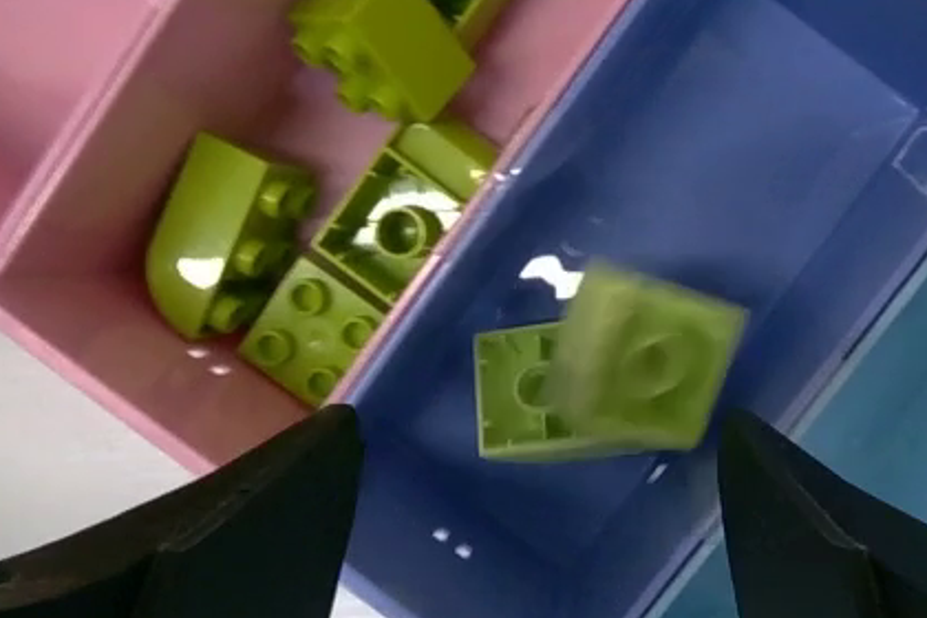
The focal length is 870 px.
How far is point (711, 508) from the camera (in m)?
0.172
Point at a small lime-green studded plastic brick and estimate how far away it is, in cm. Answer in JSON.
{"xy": [224, 246], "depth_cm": 20.8}
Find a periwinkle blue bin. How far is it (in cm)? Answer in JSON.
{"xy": [806, 87], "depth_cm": 22.8}
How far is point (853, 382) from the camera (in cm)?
23.6
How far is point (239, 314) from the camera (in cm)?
21.9
